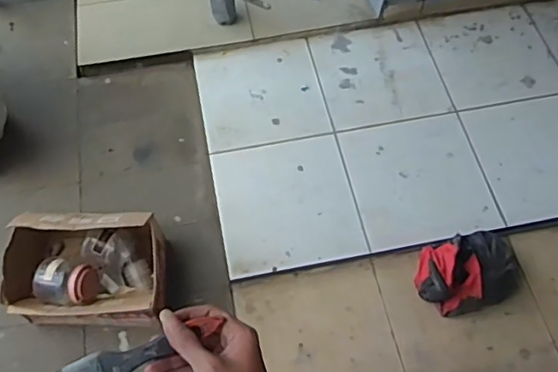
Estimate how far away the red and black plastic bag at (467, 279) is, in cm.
151.4
